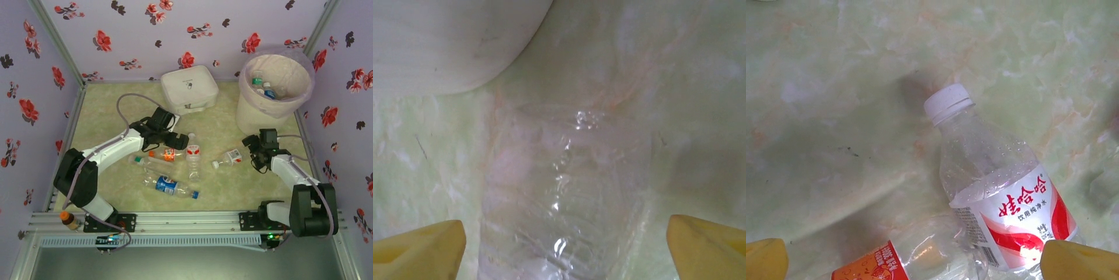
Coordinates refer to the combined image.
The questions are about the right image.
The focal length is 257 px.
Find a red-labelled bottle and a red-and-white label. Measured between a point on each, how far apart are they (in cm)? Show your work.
Red-labelled bottle: pixel (1008, 209), depth ≈ 14.9 cm
Red-and-white label: pixel (998, 195), depth ≈ 15.1 cm
Gap across the image ≈ 1.0 cm
Depth gap = 15.1 - 14.9 = 0.2 cm
Distance = sqrt(gap across the image^2 + depth gap^2) = sqrt(1.0^2 + 0.2^2) = 1.0 cm
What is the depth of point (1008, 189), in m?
0.151
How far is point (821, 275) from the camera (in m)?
0.186
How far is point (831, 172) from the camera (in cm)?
19.5
